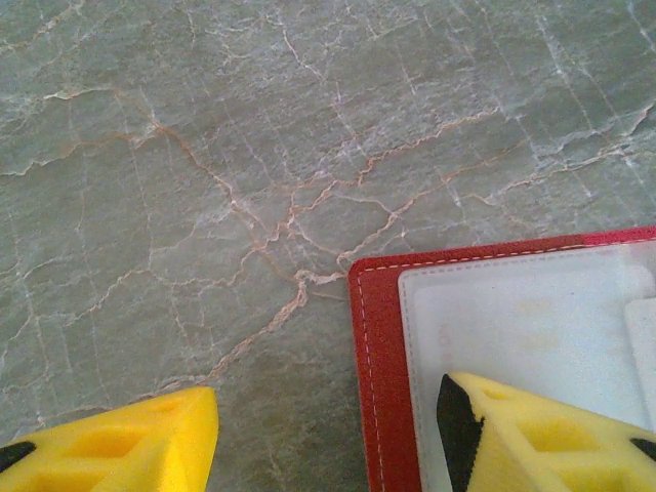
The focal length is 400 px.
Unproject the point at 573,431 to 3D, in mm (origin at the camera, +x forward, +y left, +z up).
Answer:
(68, -42, -31)

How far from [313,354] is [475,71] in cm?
8.8

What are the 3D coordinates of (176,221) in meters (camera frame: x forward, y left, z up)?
(0.118, 0.043, 0.007)

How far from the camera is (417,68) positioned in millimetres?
111

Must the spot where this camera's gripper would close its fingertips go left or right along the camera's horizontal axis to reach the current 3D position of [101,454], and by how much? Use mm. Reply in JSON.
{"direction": "left", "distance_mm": 41}

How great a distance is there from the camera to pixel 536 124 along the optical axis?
104mm

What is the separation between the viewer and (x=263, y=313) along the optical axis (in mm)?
111

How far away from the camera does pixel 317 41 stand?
0.116 m

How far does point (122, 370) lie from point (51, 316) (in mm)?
29

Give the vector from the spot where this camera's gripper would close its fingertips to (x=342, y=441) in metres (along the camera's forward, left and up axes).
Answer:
(0.011, -0.004, -0.016)

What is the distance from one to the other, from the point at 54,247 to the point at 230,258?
57 mm

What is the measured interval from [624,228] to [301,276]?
0.082 metres

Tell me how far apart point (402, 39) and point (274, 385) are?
10.2 cm

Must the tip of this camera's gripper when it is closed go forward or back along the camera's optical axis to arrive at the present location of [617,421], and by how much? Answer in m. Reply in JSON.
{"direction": "back", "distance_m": 0.027}

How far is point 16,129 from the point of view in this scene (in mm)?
130

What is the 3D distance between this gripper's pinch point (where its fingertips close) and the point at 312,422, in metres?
0.017

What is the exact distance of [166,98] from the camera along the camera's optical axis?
12.2 cm

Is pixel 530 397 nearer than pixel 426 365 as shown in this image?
Yes

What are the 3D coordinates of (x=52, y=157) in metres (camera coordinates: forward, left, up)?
(0.127, 0.086, 0.028)

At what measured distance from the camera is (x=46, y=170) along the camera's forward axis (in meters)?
0.126

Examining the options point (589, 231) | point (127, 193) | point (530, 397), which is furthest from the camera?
point (127, 193)

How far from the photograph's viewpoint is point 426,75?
110 mm

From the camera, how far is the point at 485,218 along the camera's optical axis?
0.104 m

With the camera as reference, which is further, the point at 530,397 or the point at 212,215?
the point at 212,215

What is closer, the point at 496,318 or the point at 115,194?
the point at 496,318

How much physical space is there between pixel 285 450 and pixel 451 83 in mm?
108

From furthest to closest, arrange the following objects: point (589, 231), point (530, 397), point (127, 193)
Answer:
point (127, 193)
point (589, 231)
point (530, 397)
